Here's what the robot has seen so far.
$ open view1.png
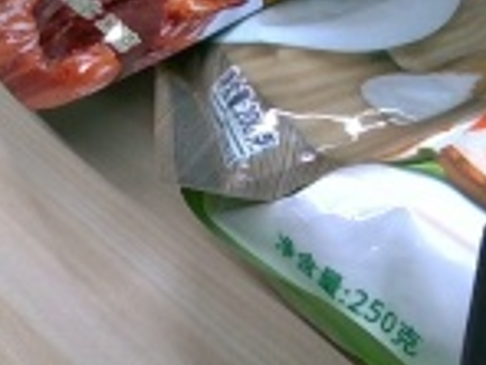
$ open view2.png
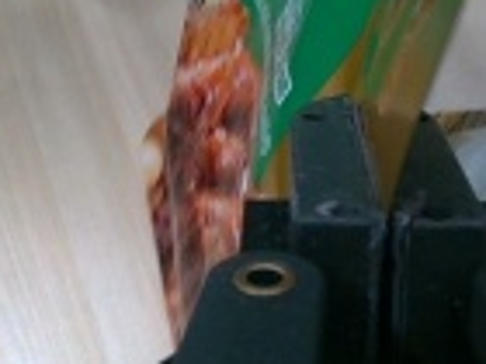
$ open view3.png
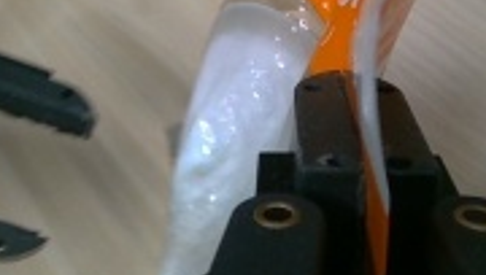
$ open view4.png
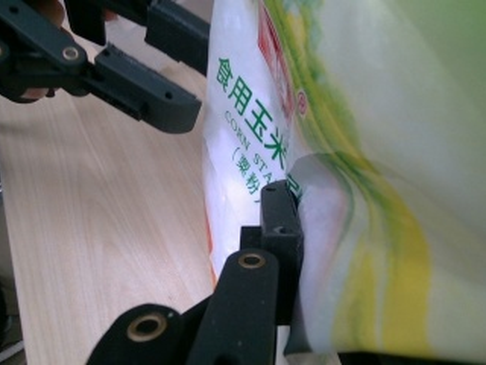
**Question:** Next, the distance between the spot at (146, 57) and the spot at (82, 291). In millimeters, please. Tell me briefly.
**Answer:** Approximately 198 millimeters.

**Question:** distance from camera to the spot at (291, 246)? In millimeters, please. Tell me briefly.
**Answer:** 78 millimeters, roughly.

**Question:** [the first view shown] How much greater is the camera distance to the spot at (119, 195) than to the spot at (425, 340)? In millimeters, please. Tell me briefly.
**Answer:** Roughly 75 millimeters farther from the camera.

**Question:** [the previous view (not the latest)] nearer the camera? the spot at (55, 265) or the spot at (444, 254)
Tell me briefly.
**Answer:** The spot at (444, 254) is in front.

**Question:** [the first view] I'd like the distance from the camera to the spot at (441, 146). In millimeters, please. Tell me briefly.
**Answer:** 158 millimeters from the camera.

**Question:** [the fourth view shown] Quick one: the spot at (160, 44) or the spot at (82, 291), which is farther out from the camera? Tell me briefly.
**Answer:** The more distant is the spot at (82, 291).

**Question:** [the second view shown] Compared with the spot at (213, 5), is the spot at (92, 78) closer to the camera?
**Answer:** no

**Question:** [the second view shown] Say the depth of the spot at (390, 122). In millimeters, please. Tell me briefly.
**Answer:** 92 millimeters.

